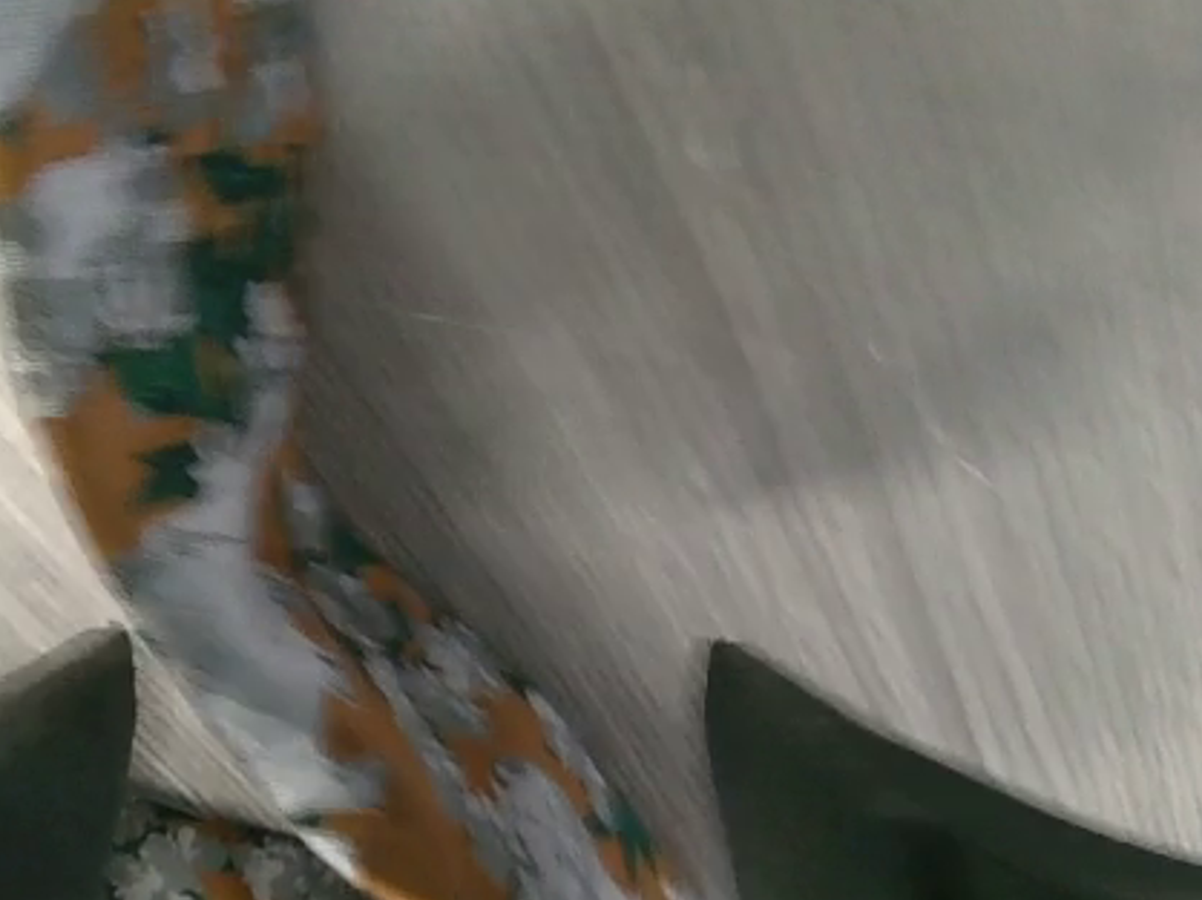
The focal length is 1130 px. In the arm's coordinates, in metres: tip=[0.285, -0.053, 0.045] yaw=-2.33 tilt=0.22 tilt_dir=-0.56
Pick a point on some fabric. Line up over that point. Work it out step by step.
Fabric: pixel (139, 165)
Going straight down, the gripper lands at: (414, 666)
Error right in the picture ≈ -0.024 m
Error up in the picture ≈ 0.069 m
Picture right, in the arm's axes = (cos(yaw), sin(yaw)) = (cos(-2.33), sin(-2.33)) = (-0.688, -0.725)
Picture up, in the arm's axes = (-sin(yaw), cos(yaw)) = (0.725, -0.688)
Move = error right * picture right + error up * picture up = -0.024 * (-0.688, -0.725) + 0.069 * (0.725, -0.688) = (0.067, -0.030) m
Target = tip + move = (0.285, -0.053) + (0.067, -0.030) = (0.352, -0.083) m
Distance to move = sqrt(0.067^2 + (-0.030)^2) = 0.073 m
Lined up before the move (within 0.02 m)? 0.073 >= 0.02, so no
